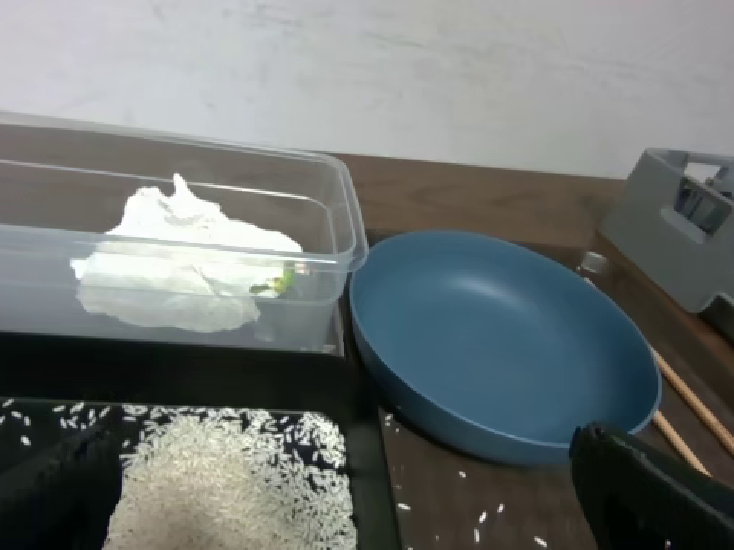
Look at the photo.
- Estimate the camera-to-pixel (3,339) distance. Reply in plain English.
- The distance from the camera to pixel (3,339) is 23.8 centimetres.
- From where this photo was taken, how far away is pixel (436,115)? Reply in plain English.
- Pixel (436,115) appears at a camera distance of 62.0 centimetres.
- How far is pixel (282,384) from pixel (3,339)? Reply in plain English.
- Pixel (3,339) lies at a distance from pixel (282,384) of about 14.3 centimetres.
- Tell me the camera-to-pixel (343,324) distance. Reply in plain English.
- The z-distance from the camera to pixel (343,324) is 30.4 centimetres.
